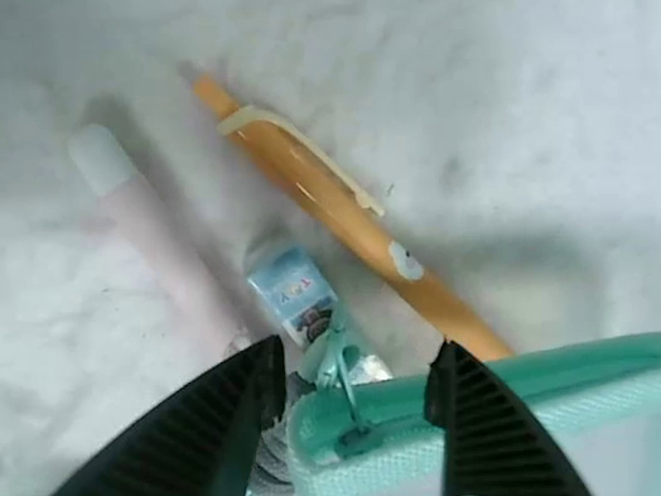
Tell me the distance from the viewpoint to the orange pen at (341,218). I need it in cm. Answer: 15.6 centimeters from the camera.
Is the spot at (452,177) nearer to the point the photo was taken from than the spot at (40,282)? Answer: No
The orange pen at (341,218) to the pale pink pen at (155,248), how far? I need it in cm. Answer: Roughly 5.0 centimeters in a straight line.
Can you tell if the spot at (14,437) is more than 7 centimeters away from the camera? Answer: Yes
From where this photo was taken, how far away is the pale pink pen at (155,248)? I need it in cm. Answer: Roughly 14.6 centimeters.
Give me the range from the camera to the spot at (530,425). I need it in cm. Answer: About 10.0 centimeters.
